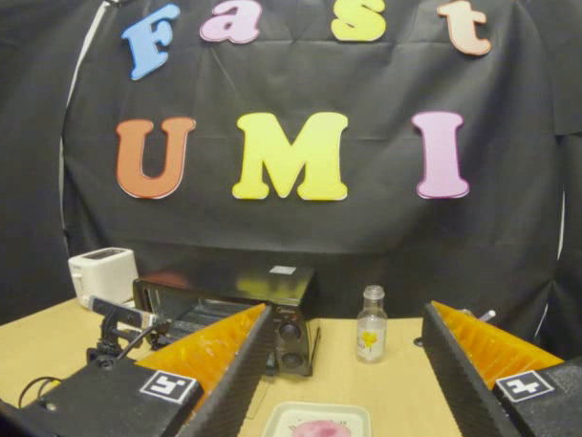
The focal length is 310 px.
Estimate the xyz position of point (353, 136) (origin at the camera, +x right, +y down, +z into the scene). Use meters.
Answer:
(0.187, -0.285, 0.886)

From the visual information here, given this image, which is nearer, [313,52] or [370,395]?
[370,395]

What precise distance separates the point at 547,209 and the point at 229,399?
1095mm

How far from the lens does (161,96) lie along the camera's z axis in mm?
930

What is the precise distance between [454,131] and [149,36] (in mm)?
1218

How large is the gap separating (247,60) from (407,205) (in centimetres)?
77.0

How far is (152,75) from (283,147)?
612mm

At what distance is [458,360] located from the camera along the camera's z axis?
85mm

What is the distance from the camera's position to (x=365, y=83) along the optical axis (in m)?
0.869

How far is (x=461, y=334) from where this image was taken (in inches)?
4.20

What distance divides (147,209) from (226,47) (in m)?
0.703

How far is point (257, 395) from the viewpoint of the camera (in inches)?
18.28

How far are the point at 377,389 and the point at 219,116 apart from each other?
0.955m

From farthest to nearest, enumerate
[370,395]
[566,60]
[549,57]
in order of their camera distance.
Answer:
1. [549,57]
2. [566,60]
3. [370,395]

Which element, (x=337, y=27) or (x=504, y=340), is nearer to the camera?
(x=504, y=340)

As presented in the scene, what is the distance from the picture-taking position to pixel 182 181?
0.956m

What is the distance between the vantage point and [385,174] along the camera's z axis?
86.5 cm

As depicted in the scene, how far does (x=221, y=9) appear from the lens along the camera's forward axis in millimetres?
893

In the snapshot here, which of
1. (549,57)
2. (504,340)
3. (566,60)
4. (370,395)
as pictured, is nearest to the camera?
(504,340)

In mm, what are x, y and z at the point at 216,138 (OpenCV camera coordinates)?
(-249, -286, 936)

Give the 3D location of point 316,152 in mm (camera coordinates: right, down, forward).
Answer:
(76, -228, 907)

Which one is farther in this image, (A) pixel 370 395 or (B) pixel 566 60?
(B) pixel 566 60

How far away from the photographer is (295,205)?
3.008ft
